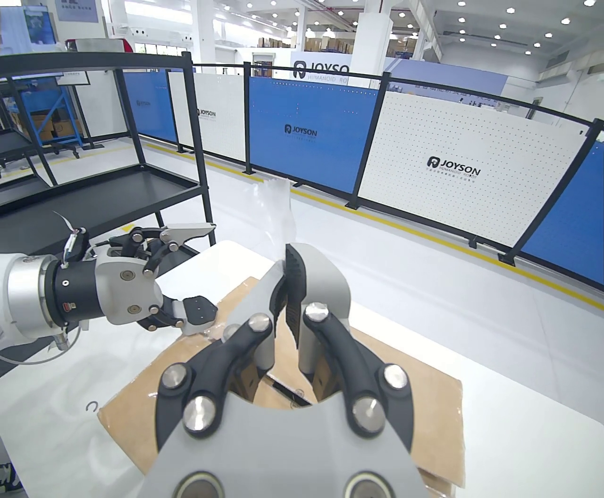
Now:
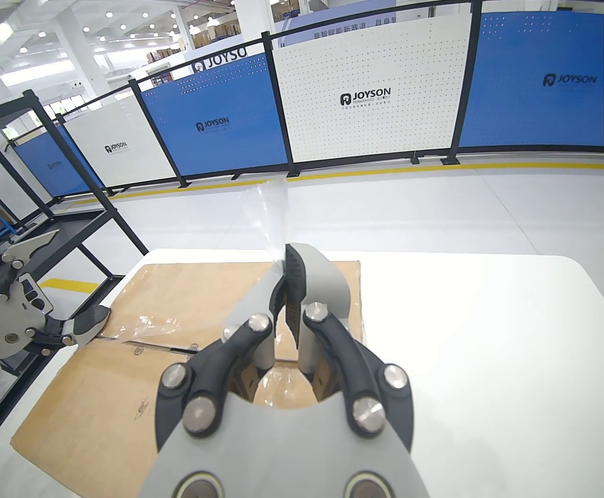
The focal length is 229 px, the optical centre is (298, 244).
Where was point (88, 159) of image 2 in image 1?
[175, 112]
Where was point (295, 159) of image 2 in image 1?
[360, 194]
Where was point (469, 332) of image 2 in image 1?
[511, 467]
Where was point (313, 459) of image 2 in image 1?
on the gripper
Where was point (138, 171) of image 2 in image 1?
[213, 141]
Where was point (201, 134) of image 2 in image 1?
[286, 135]
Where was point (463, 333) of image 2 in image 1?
[506, 467]
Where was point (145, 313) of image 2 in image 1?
hidden
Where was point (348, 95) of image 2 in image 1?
[437, 159]
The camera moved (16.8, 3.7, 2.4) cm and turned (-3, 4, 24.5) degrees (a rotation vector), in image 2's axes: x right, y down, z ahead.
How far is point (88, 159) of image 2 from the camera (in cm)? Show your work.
Same point in image 1: (175, 112)
Lens distortion: too large to triangulate
Depth by eye ≈ 247.7 cm
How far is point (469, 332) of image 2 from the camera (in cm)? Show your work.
Same point in image 1: (511, 467)
Lens distortion: too large to triangulate
Depth by eye ≈ 32.5 cm
